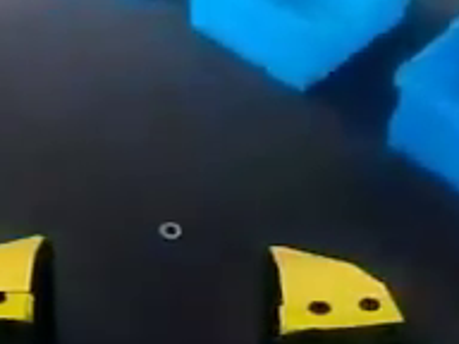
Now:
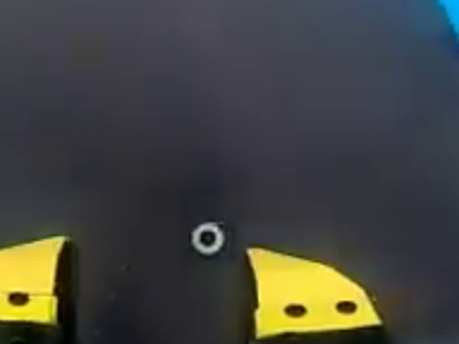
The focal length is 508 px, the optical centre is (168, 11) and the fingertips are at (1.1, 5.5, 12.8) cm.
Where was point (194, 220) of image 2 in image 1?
[156, 222]
